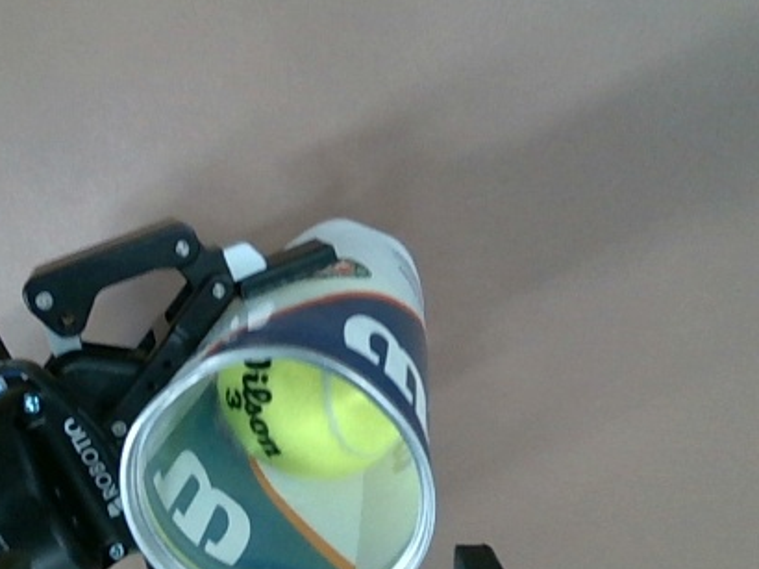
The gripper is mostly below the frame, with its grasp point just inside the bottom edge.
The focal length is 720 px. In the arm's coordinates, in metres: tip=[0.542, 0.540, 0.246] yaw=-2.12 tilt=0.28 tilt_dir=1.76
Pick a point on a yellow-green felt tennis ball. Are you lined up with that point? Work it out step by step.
Yellow-green felt tennis ball: pixel (315, 416)
Where the gripper would land: (300, 422)
Offset right in the image ~ 0.004 m
Offset up in the image ~ 0.003 m
Image right, in the arm's axes = (cos(yaw), sin(yaw)) = (cos(-2.12), sin(-2.12)) = (-0.522, -0.853)
Image up, in the arm's axes = (-sin(yaw), cos(yaw)) = (0.853, -0.522)
Move = offset right * image right + offset up * image up = 0.004 * (-0.522, -0.853) + 0.003 * (0.853, -0.522) = (0.000, -0.005) m
New position = tip + move = (0.542, 0.540) + (0.000, -0.005) = (0.542, 0.535) m
Distance to move = sqrt(0.000**2 + (-0.005)**2) = 0.005 m
Lined up (within 0.02 m)? 0.005 < 0.02, so yes
